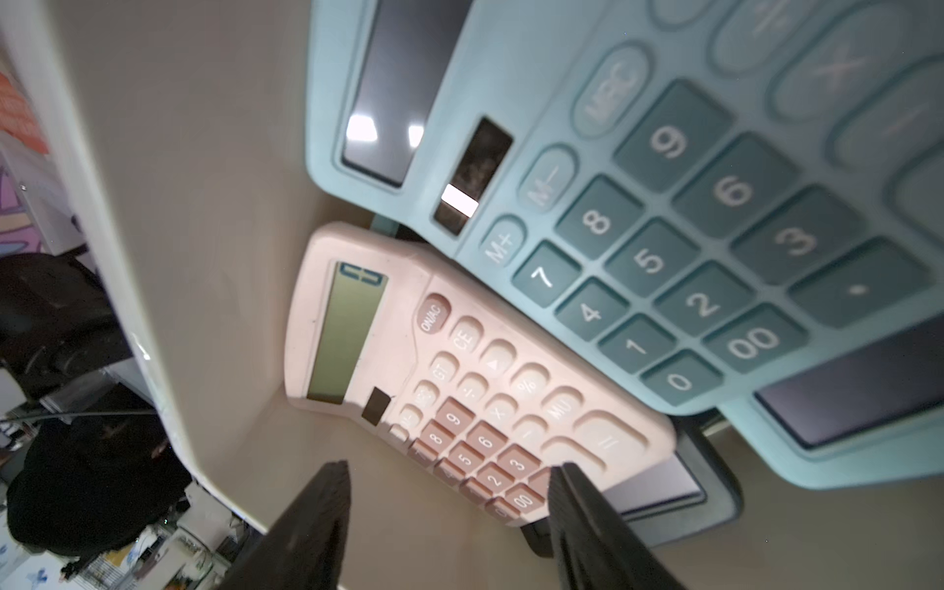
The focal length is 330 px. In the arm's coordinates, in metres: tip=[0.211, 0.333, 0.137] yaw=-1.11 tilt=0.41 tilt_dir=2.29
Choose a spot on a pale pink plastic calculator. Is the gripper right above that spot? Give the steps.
Pale pink plastic calculator: pixel (411, 355)
Going straight down, the gripper lands at: (499, 380)
Gap right in the picture ≈ -0.037 m
Gap up in the picture ≈ 0.000 m
Picture right, in the arm's axes = (cos(yaw), sin(yaw)) = (cos(-1.11), sin(-1.11)) = (0.445, -0.896)
Picture up, in the arm's axes = (-sin(yaw), cos(yaw)) = (0.896, 0.445)
Move = gap right × picture right + gap up × picture up = -0.037 × (0.445, -0.896) + 0.000 × (0.896, 0.445) = (-0.016, 0.033) m
Target = tip + move = (0.211, 0.333) + (-0.016, 0.033) = (0.195, 0.366) m
Distance to move = √((-0.016)² + 0.033²) = 0.037 m
Lined up (within 0.02 m)? 0.037 ≥ 0.02, so no
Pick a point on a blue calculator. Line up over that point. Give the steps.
Blue calculator: pixel (673, 166)
Going straight down, the gripper lands at: (499, 380)
Gap right in the picture ≈ 0.036 m
Gap up in the picture ≈ 0.076 m
Picture right, in the arm's axes = (cos(yaw), sin(yaw)) = (cos(-1.11), sin(-1.11)) = (0.445, -0.896)
Picture up, in the arm's axes = (-sin(yaw), cos(yaw)) = (0.896, 0.445)
Move = gap right × picture right + gap up × picture up = 0.036 × (0.445, -0.896) + 0.076 × (0.896, 0.445) = (0.084, 0.002) m
Target = tip + move = (0.211, 0.333) + (0.084, 0.002) = (0.295, 0.335) m
Distance to move = √(0.084² + 0.002²) = 0.084 m
Lined up already (within 0.02 m)? 0.084 ≥ 0.02, so no
